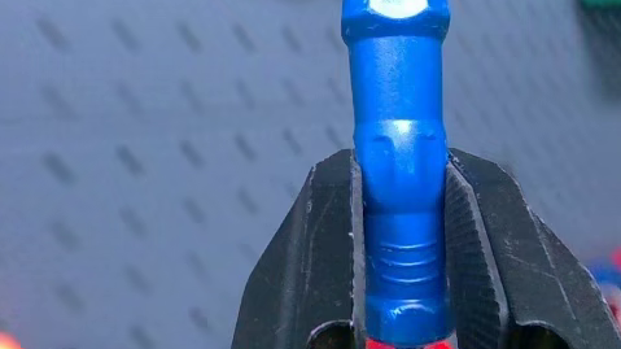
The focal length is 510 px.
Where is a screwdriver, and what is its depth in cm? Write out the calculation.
Position in the image: (393, 66)
Opposite edges: (356, 151), (447, 150)
Apparent size = √((447 − 356)² + (151 − 150)²) = 91 px
Actual size ≈ 1.7 cm
Depth = focal length × actual size ÷ apparent size = 510 × 1.7 ÷ 91 = 9.5 cm
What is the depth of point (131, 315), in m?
0.254
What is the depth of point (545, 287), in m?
0.063
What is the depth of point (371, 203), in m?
0.094
